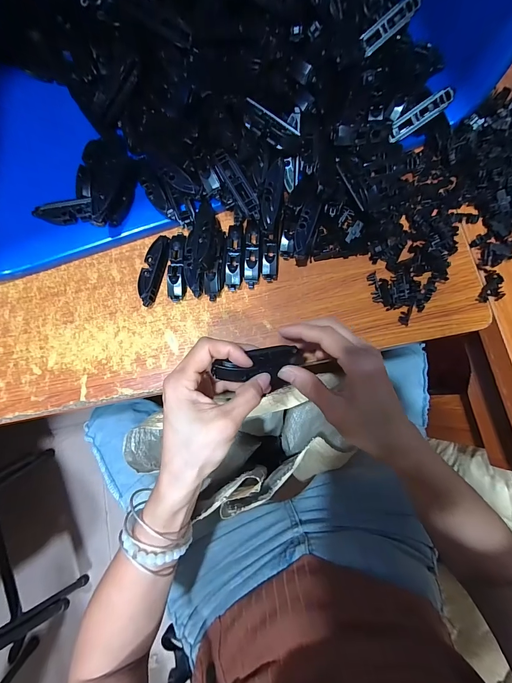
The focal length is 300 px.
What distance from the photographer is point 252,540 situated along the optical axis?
0.392m

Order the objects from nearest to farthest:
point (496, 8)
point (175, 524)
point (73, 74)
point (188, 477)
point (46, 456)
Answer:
point (188, 477) → point (175, 524) → point (496, 8) → point (73, 74) → point (46, 456)

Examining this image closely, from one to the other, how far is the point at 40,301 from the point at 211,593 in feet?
1.288

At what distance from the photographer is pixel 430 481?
0.235 meters

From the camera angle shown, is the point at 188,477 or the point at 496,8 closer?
the point at 188,477

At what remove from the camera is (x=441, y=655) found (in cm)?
25.8

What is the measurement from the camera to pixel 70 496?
0.873m

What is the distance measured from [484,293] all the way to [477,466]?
35.6cm

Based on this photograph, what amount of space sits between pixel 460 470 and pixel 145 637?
556mm

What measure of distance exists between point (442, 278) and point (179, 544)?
374 millimetres

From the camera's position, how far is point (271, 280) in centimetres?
34.2

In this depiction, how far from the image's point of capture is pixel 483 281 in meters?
0.346

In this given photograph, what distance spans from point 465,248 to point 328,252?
0.161 m

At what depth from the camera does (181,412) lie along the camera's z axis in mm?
214

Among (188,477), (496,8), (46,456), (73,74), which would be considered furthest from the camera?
(46,456)

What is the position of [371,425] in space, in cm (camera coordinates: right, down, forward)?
(8.6, 6.2, 22.3)

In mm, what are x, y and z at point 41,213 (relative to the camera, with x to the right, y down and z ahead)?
(-228, -136, 321)

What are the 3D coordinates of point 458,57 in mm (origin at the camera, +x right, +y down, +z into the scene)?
(217, -305, 323)

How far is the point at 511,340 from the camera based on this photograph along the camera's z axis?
33.6cm

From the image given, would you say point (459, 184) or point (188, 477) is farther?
point (459, 184)

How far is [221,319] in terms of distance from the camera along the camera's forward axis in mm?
335

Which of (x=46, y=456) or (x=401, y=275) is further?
(x=46, y=456)

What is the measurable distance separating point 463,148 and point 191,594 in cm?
62.5
